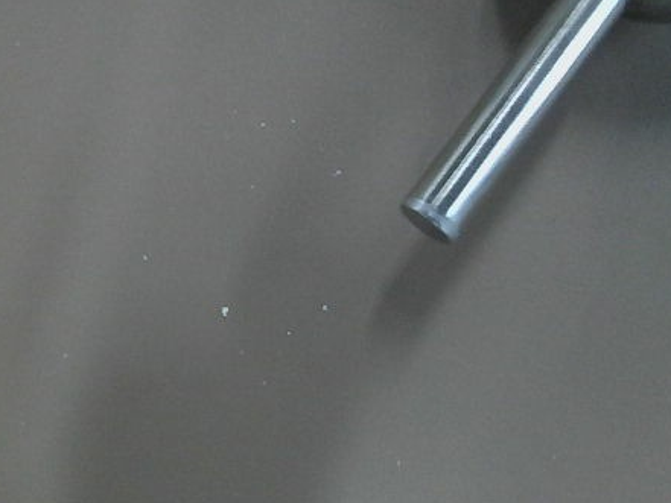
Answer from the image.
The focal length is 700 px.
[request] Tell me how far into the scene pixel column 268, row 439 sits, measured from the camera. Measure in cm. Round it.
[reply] about 26 cm
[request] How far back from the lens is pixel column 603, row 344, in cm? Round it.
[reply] about 25 cm
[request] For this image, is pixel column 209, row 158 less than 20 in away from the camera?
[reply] yes
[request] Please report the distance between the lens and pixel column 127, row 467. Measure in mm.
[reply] about 260 mm
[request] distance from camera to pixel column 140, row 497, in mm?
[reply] about 259 mm
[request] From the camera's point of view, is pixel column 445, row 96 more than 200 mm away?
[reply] yes
